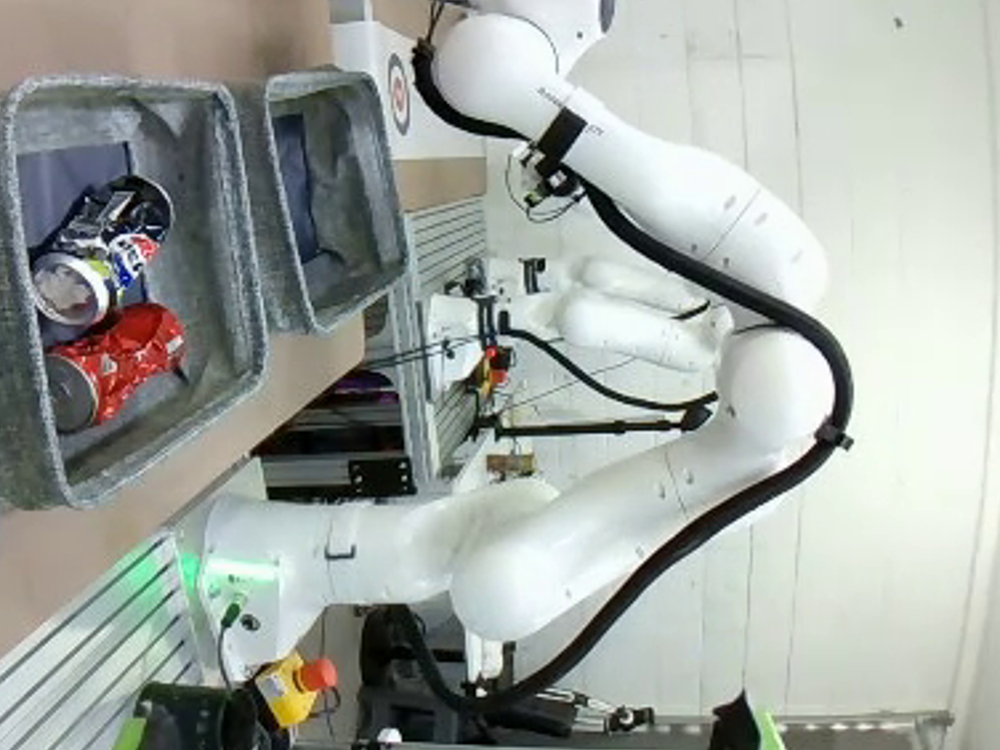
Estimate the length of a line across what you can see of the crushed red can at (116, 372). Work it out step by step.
True size ~ 4.2 cm
Endpoints: (95, 334), (129, 394)
Apparent size = sqrt((129 - 95)**2 + (394 - 334)**2) = 69 px
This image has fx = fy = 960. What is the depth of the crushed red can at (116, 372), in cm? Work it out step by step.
Depth = focal length * true size / apparent size = 960 * 4.2 / 69 = 58.4 cm
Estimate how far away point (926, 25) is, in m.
3.071
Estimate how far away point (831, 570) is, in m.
3.849
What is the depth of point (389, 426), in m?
2.379
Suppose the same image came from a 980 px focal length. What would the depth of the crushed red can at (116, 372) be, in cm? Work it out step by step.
Depth = focal length * true size / apparent size = 980 * 4.2 / 69 = 59.7 cm
